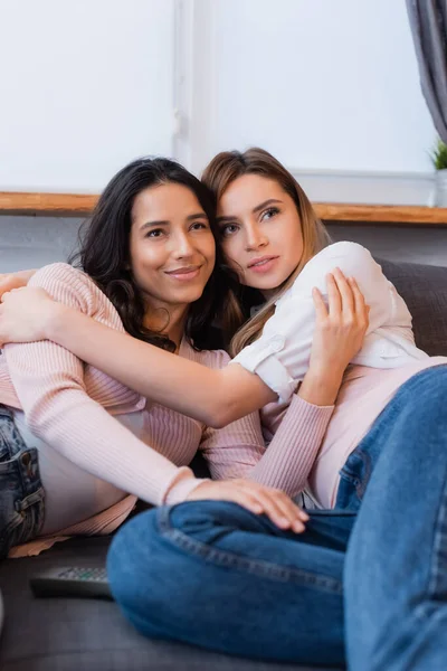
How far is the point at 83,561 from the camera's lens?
112 centimetres

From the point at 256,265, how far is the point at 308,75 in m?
0.96

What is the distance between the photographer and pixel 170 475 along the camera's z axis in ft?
3.23

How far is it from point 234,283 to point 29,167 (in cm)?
82

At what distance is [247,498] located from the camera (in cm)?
97

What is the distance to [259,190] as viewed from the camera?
1.50 meters

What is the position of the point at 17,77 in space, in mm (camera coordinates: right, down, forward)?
(-597, -746, 2033)

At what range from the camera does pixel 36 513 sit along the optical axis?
1.15 m

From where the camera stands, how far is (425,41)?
209cm

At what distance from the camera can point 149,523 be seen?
0.91 metres

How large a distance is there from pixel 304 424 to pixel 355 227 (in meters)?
1.07

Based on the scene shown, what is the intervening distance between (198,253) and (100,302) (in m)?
0.23

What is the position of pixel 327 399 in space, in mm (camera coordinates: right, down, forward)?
(184, 113, 1237)

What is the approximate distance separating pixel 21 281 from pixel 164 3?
1.12 metres

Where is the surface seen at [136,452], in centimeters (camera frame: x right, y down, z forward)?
(-13, 17, 102)

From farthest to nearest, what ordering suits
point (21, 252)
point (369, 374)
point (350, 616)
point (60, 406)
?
point (21, 252)
point (369, 374)
point (60, 406)
point (350, 616)

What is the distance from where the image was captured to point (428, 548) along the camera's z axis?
81 centimetres

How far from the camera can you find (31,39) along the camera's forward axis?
79.9 inches

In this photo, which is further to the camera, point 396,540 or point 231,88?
point 231,88

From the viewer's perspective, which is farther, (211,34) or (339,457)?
(211,34)

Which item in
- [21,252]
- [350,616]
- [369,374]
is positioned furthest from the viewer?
[21,252]

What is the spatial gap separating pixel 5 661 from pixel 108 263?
823 millimetres

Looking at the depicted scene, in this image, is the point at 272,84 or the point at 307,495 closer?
the point at 307,495
